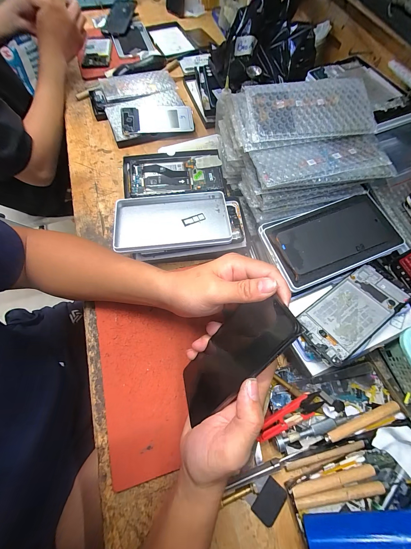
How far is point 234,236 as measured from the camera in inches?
14.86

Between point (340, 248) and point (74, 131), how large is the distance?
1.888 feet

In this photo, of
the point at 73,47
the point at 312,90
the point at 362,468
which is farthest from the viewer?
the point at 73,47

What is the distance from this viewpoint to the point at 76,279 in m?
0.303

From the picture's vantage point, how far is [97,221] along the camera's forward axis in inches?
16.24

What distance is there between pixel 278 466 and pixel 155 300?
242mm

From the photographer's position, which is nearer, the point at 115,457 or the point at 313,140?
the point at 115,457

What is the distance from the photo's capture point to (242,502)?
265mm

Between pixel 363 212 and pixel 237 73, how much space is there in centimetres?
35.8

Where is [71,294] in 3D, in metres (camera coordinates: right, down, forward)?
(-0.186, 0.027, 0.317)

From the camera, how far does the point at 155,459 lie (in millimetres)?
272

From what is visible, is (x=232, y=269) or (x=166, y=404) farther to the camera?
(x=166, y=404)

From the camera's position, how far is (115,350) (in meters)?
0.322

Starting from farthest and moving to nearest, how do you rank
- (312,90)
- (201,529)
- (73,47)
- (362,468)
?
(73,47)
(312,90)
(362,468)
(201,529)

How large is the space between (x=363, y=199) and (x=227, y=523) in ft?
1.496

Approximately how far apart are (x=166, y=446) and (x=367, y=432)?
0.813 feet

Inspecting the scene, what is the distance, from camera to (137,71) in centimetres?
54.6

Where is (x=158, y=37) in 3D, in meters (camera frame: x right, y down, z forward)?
(-0.137, -0.691, 0.668)

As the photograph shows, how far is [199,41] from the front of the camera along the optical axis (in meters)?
0.694

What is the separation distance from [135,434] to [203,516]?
0.121m

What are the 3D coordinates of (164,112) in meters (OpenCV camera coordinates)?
(-0.090, -0.358, 0.506)

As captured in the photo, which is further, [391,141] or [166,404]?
[391,141]

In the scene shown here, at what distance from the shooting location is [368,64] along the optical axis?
1.279 feet
